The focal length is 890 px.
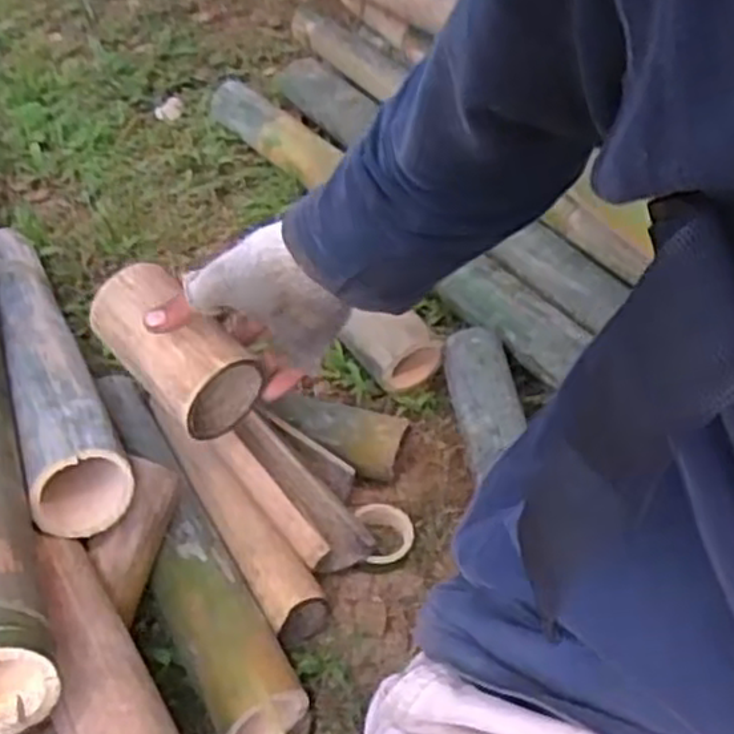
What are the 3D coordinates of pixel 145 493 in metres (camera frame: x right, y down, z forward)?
(-0.172, 0.099, 0.685)

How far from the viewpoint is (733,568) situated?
0.266m

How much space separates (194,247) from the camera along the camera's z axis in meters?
1.158

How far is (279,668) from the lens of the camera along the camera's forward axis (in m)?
0.650

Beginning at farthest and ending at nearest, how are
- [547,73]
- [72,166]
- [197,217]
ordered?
[72,166]
[197,217]
[547,73]

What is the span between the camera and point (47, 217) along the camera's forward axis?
1.239m

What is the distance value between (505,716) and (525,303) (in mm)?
597

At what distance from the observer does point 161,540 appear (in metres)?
0.714

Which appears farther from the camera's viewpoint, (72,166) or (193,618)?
(72,166)

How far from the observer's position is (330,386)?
0.959 metres

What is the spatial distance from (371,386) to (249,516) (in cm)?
24.1

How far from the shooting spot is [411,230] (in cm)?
51.5

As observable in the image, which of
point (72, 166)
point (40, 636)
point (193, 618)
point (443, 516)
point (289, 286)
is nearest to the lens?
point (40, 636)

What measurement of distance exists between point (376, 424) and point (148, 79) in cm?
99.2

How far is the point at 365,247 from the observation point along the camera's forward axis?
54.9 centimetres

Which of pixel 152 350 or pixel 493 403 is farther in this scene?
pixel 493 403

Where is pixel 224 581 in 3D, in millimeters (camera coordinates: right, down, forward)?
(-113, 170, 700)

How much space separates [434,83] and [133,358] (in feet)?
1.379

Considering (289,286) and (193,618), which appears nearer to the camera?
(289,286)

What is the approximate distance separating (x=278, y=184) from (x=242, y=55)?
0.533m

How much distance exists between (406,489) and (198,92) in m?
0.928

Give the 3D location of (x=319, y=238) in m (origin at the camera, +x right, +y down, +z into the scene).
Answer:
(-0.030, -0.081, 0.563)

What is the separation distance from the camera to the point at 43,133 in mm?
1414
